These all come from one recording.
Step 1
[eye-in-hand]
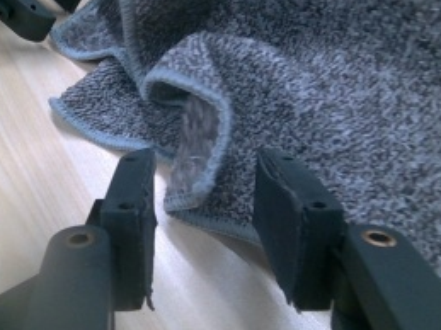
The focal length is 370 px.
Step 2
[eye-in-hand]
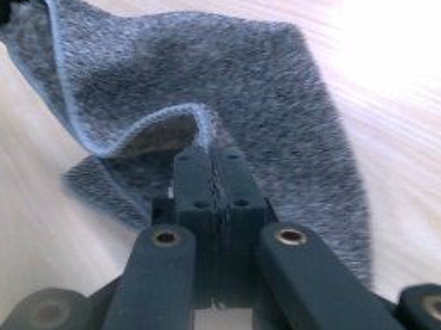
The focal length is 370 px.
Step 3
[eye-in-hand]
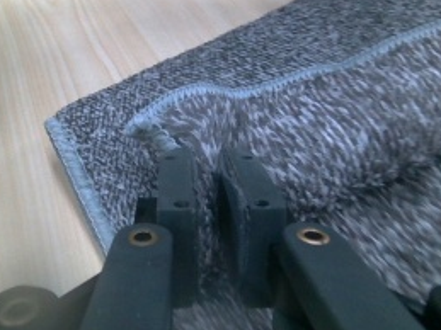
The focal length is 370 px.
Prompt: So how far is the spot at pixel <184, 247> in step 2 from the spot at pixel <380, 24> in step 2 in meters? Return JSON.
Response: {"value_m": 0.320}

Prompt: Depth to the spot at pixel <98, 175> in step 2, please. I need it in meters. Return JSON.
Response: {"value_m": 0.251}

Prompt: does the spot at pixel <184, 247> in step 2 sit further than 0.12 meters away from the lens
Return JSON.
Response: {"value": false}

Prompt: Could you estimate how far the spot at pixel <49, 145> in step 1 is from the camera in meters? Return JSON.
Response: {"value_m": 0.158}

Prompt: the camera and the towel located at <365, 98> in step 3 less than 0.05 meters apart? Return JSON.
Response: {"value": false}

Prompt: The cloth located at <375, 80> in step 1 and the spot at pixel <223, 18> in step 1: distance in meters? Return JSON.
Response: {"value_m": 0.070}

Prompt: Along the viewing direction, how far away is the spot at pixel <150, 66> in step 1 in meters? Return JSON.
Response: {"value_m": 0.170}

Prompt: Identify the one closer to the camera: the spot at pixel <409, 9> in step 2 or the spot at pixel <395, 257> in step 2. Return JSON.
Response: {"value": "spot at pixel <395, 257> in step 2"}

